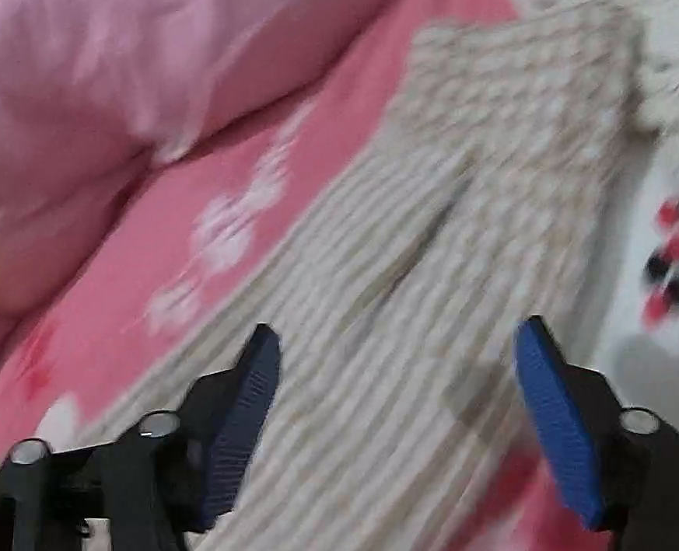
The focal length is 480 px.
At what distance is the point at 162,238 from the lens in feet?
1.269

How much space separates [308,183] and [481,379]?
0.174 meters

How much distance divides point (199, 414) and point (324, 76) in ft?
0.932

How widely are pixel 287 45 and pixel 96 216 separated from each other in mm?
273

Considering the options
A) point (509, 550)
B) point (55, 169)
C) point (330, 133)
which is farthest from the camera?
point (55, 169)

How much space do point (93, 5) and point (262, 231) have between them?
0.242 metres

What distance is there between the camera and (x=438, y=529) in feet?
0.459

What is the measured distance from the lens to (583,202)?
15.2cm

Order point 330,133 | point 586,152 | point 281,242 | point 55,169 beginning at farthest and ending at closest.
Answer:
point 55,169, point 330,133, point 281,242, point 586,152

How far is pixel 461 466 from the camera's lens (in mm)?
143

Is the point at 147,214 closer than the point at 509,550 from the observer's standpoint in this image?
No

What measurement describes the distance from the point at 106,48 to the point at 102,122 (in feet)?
0.266

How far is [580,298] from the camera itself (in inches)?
5.79

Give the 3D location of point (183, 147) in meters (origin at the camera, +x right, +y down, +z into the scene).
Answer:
(-0.131, -0.103, 0.373)

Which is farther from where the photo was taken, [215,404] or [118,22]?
[118,22]

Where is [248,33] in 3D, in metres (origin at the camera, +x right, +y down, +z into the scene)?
(-0.065, -0.160, 0.290)

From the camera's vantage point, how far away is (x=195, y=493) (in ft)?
0.237

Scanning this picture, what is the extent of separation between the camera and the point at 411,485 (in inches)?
5.80

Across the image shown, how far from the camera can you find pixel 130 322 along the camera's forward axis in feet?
1.158

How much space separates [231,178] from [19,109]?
0.222 m

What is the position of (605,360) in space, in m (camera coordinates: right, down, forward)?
(0.086, 0.031, 0.139)

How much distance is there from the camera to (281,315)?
22.2 cm

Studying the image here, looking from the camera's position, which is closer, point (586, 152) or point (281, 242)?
point (586, 152)
